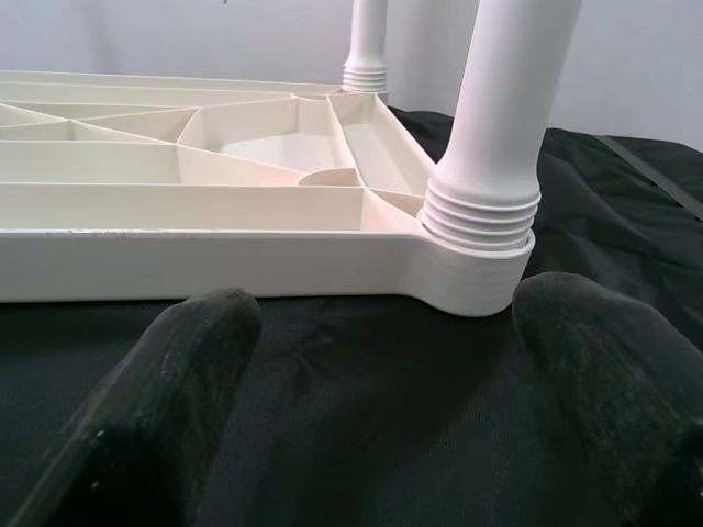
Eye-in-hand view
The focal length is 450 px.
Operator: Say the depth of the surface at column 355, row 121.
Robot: 44 centimetres.
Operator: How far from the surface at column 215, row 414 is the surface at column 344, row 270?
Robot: 12 centimetres.
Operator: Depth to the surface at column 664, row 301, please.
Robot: 21 centimetres.
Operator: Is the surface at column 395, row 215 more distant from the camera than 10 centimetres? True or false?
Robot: True.
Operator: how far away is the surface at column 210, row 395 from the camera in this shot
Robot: 7 centimetres.
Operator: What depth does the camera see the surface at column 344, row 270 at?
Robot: 19 centimetres.
